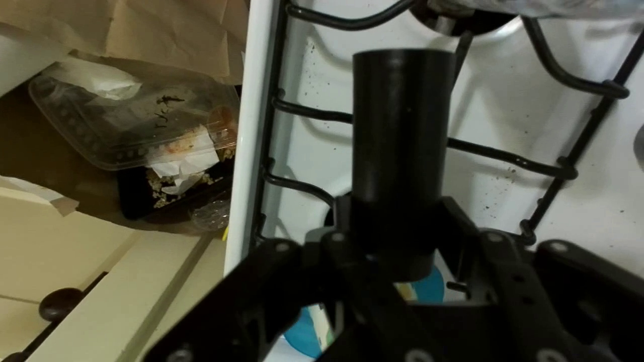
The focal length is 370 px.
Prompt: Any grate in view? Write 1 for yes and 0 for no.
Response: 1

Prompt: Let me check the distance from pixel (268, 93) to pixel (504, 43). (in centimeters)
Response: Around 17.0 cm.

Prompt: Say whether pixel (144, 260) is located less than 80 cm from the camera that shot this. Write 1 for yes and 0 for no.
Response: 1

